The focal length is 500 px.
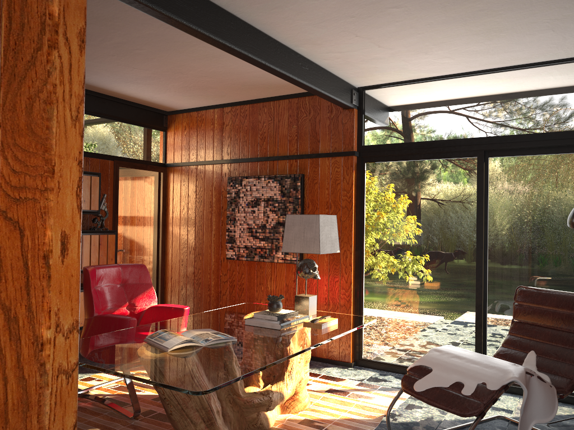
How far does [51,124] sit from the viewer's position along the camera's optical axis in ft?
2.80

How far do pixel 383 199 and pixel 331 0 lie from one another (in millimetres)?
2070

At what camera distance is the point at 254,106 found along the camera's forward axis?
5.16m

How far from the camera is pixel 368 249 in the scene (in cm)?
455

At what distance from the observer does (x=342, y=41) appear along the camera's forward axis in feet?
11.4

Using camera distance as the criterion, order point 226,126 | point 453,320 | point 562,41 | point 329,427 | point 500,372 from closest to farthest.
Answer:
1. point 500,372
2. point 329,427
3. point 562,41
4. point 453,320
5. point 226,126

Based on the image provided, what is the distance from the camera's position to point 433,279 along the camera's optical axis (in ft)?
13.9

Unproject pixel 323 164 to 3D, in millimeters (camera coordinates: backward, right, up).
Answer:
(-4721, 343, 482)

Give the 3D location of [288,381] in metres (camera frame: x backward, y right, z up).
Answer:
(-3.27, 0.01, -1.09)

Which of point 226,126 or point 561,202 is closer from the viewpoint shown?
point 561,202

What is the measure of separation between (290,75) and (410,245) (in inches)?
71.5

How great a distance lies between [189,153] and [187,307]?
236 cm

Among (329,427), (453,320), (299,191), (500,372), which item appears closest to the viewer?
(500,372)

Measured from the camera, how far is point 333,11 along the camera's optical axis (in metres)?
2.98

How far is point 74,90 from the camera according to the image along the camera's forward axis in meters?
0.89

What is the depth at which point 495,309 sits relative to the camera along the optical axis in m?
4.01

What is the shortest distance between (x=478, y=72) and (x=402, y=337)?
2.33 metres

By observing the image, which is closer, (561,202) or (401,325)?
(561,202)

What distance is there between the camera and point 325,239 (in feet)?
11.5

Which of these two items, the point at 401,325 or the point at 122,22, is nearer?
the point at 122,22

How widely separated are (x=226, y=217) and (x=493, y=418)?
10.3 ft

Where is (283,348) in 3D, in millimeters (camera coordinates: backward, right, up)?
(-2646, -19, -712)

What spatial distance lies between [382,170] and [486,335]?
5.39 ft
